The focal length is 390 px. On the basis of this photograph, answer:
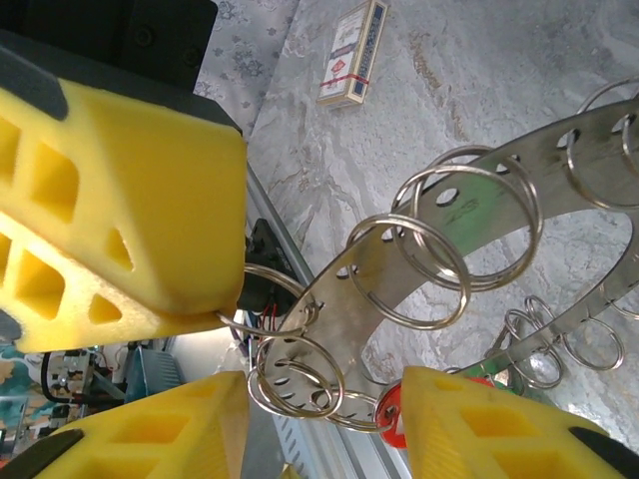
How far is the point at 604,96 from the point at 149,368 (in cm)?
73.6

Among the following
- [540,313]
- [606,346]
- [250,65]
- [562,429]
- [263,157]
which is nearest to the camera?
[562,429]

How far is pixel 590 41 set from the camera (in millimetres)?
184

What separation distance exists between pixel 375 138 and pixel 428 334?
16.7 centimetres

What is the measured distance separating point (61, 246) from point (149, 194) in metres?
0.018

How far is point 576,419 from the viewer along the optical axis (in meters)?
0.065

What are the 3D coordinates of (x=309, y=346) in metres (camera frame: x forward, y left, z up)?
(0.095, 0.003, -0.026)

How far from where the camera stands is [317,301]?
87mm

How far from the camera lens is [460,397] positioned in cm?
7.4

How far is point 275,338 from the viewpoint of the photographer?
9.1 centimetres

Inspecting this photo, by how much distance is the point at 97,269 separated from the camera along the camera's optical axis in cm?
6.1

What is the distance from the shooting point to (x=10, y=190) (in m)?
0.065

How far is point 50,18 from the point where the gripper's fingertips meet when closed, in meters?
0.111

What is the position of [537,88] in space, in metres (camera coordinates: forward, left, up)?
(0.203, -0.114, 0.080)

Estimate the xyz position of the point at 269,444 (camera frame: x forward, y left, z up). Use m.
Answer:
(0.381, 0.051, -0.202)

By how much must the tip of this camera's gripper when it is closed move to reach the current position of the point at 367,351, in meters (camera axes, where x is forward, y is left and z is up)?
(0.188, -0.033, -0.045)

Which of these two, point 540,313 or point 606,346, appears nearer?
point 606,346

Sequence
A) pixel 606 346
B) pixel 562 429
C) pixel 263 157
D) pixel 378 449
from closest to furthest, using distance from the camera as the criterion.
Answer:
pixel 562 429 < pixel 606 346 < pixel 378 449 < pixel 263 157

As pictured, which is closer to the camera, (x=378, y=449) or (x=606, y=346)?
(x=606, y=346)

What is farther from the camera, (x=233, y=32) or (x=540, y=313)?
(x=233, y=32)

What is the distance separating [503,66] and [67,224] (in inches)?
9.45

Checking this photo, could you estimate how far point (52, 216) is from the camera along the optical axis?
0.063m

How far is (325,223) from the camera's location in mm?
366

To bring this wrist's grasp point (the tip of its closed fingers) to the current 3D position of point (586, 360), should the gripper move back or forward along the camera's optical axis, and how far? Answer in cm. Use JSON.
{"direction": "forward", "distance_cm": 6.8}

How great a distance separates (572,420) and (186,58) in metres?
0.129

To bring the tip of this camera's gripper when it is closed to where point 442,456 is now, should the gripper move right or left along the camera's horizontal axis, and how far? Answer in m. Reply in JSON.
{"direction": "right", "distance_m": 0.019}

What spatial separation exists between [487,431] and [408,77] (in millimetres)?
280
